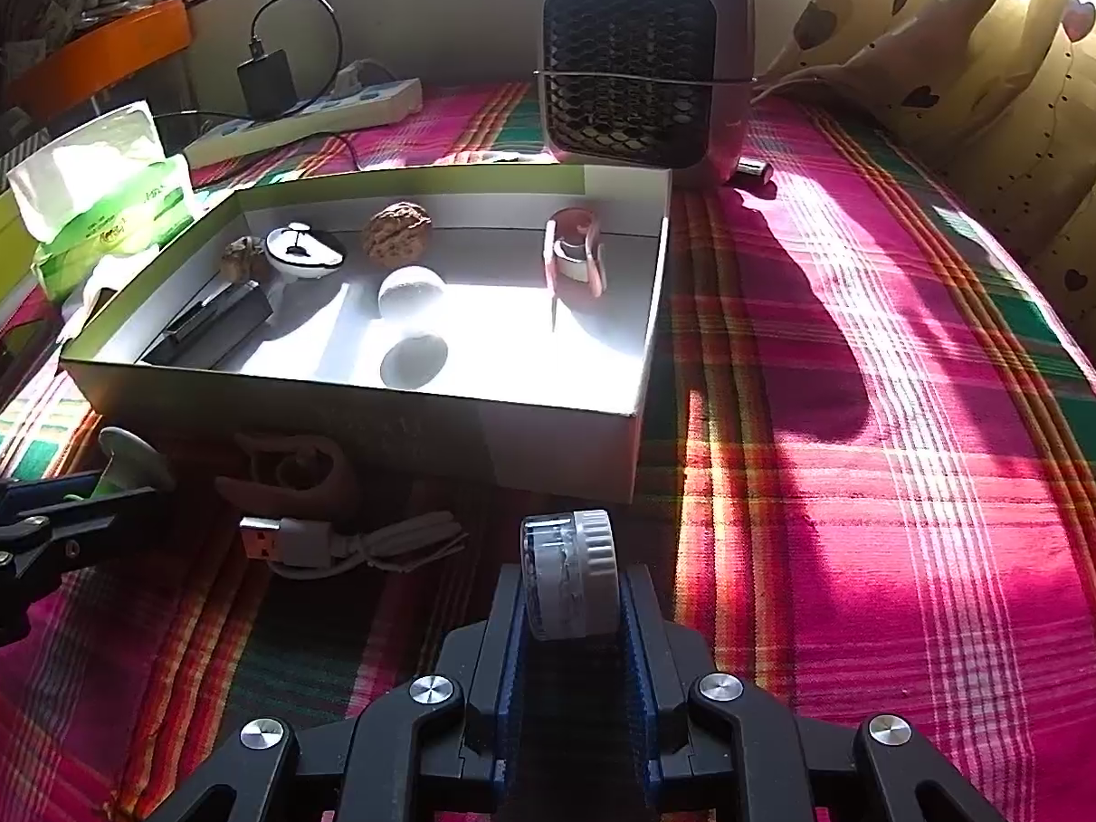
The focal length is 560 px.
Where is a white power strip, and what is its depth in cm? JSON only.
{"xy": [319, 111], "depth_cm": 39.7}
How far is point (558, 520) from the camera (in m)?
0.115
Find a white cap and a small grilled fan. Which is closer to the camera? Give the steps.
White cap: pixel (569, 575), depth: about 10.6 cm
Small grilled fan: pixel (644, 75), depth: about 22.7 cm
Compare the depths: 10.6 < 22.7
Closer: white cap
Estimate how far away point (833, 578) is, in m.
0.132
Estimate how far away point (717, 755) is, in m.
0.068
